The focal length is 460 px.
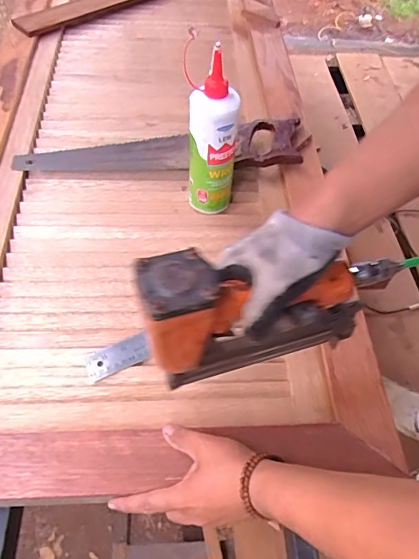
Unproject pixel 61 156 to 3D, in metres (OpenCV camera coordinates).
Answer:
(-0.247, -0.204, 0.763)

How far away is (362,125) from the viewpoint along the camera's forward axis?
171.1cm

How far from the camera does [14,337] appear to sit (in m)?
0.579

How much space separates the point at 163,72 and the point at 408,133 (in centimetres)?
72.1

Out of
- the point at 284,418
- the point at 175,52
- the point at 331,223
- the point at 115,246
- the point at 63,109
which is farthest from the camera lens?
the point at 175,52

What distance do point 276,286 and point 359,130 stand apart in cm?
153.0

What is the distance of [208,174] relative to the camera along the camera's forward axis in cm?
66.0

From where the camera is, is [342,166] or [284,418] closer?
[342,166]

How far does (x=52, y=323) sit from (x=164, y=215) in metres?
0.241

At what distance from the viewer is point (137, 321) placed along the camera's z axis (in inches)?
23.78

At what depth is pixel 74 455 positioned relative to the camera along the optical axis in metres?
0.477

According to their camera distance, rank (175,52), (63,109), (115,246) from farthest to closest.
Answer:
(175,52)
(63,109)
(115,246)

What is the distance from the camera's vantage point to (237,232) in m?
0.710

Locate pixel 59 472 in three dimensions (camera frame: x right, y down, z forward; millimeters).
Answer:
(-154, 198, 468)

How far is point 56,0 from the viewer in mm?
1039

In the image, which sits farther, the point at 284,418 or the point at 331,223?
the point at 284,418

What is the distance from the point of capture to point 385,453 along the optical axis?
0.492m

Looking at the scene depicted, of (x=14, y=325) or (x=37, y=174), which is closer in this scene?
(x=14, y=325)

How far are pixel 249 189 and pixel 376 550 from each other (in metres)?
0.587

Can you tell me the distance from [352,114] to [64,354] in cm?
153.6

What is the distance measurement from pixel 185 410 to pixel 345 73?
1.803 m

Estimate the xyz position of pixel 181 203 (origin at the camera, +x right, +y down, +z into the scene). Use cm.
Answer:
(-4.5, -12.2, 73.8)

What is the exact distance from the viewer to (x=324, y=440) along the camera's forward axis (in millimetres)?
509
